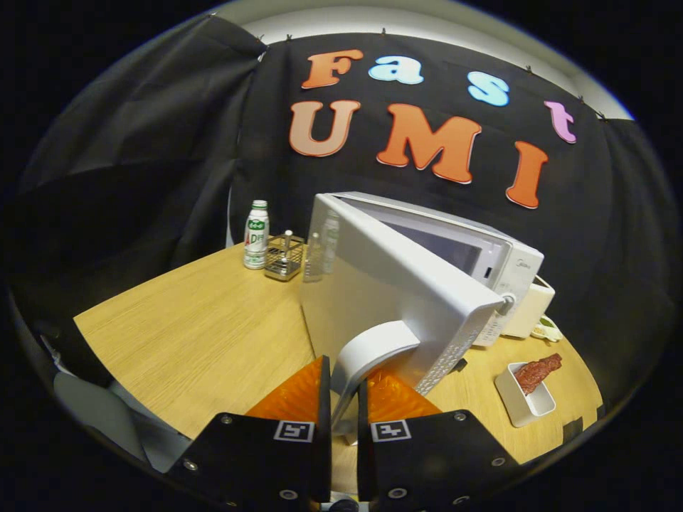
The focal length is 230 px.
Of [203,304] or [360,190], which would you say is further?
[360,190]

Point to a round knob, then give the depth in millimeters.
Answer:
(507, 302), 324 millimeters

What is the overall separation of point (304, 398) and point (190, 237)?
1014mm

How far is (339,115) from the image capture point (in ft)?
2.472

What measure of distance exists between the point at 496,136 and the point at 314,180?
2.444ft

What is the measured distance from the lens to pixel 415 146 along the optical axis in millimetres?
717

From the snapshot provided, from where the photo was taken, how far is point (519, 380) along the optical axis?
243mm

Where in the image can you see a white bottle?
(256, 235)

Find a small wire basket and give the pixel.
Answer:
(284,259)

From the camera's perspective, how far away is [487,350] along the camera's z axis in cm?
37.1

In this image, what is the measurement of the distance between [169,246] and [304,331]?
31.25 inches

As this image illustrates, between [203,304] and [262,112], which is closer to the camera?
[203,304]

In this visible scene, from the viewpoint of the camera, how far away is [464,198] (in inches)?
28.70

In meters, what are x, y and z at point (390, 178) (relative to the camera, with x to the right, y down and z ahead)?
(0.178, -0.325, 0.791)

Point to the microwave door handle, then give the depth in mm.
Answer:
[376, 352], 108 mm

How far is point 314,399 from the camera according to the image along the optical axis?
0.088m

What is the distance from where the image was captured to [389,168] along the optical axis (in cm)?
77.8

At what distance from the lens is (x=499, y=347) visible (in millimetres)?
383

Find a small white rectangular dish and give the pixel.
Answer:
(522, 402)

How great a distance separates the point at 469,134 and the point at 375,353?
2.893 feet

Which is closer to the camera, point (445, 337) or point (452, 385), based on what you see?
point (445, 337)

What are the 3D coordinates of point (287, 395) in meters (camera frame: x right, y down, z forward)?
(-0.026, 0.076, 0.090)

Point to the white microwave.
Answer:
(483, 256)
